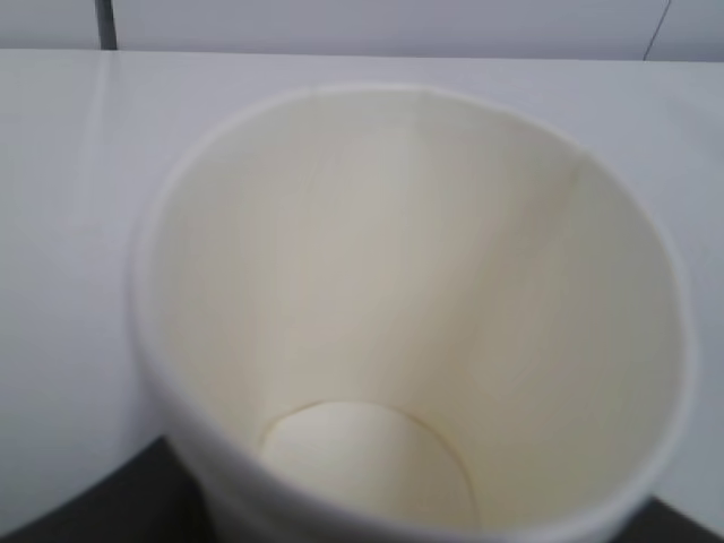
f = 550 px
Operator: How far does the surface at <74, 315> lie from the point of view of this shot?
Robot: ~15.4 centimeters
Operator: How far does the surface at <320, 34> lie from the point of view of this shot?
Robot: ~34.4 centimeters
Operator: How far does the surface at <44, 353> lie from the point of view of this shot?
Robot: ~14.3 centimeters
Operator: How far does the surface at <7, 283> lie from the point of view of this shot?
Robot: ~16.0 centimeters
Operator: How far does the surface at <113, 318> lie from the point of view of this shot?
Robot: ~15.5 centimeters
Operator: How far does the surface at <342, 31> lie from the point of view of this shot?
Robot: ~34.8 centimeters
